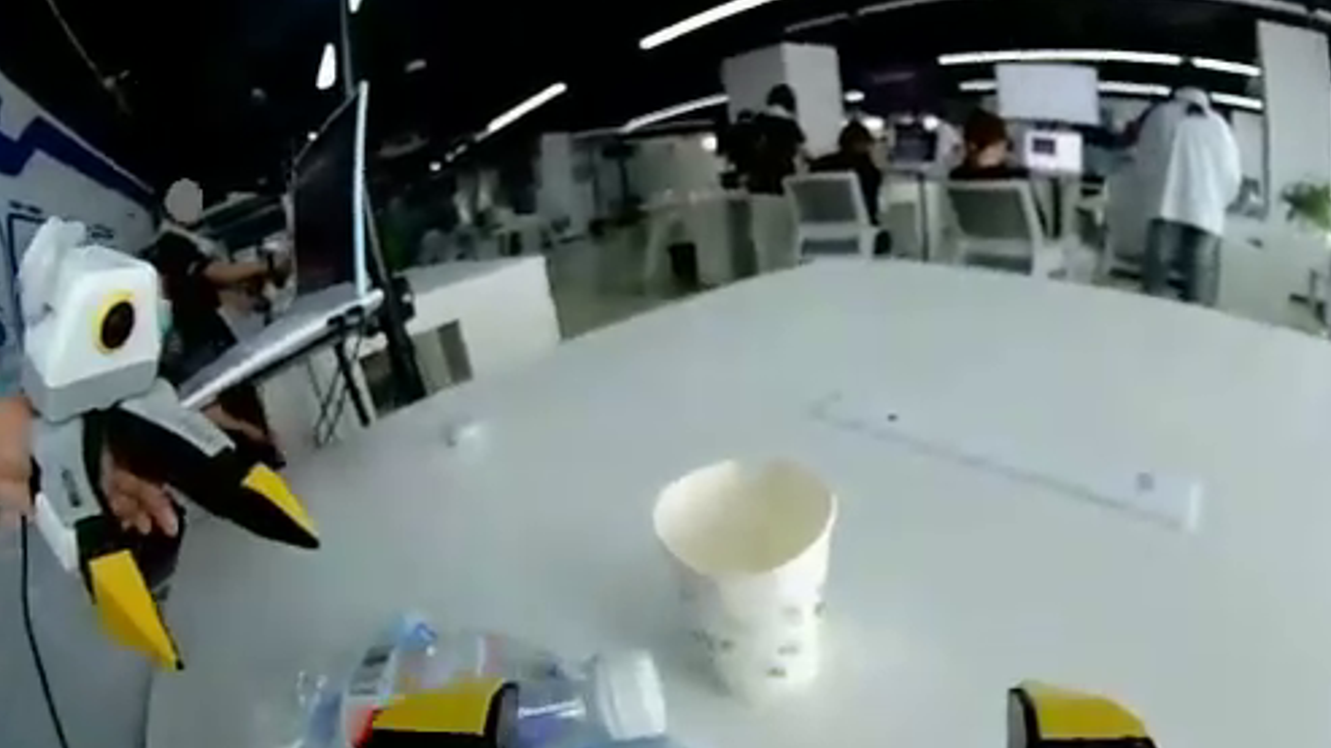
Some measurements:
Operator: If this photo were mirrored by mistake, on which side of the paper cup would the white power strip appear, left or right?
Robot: Left
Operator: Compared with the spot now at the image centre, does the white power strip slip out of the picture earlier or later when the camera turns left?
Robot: Earlier
